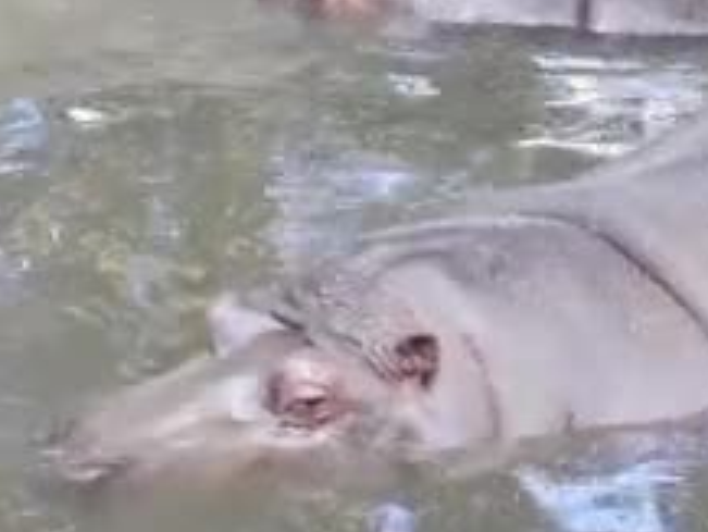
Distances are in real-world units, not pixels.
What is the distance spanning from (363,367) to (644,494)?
58 centimetres

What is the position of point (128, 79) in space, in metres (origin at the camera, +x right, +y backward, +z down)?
(-0.64, -6.38, -0.53)

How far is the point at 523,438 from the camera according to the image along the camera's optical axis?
4.31m

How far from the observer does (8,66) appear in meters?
6.46

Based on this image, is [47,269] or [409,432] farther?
[47,269]

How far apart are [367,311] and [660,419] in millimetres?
608

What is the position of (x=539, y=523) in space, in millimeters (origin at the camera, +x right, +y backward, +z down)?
(337, -4072, 469)

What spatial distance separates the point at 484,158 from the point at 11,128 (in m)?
1.26

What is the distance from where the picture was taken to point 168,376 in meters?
4.41

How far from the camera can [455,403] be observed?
169 inches

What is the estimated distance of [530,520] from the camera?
4.08m

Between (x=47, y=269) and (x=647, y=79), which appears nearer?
(x=47, y=269)

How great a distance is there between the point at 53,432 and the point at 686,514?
121 cm

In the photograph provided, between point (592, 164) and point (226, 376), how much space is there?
5.83ft

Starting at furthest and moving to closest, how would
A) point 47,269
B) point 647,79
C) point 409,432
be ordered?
point 647,79
point 47,269
point 409,432

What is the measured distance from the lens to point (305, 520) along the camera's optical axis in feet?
13.4

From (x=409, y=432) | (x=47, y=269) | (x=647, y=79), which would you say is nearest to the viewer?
(x=409, y=432)

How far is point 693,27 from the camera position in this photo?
7.01 metres

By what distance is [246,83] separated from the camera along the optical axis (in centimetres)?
645

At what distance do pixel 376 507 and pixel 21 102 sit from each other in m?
2.42

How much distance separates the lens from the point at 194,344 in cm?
473

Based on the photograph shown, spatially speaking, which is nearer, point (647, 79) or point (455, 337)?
point (455, 337)

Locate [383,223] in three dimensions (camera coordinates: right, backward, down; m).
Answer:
(0.07, -5.37, -0.10)
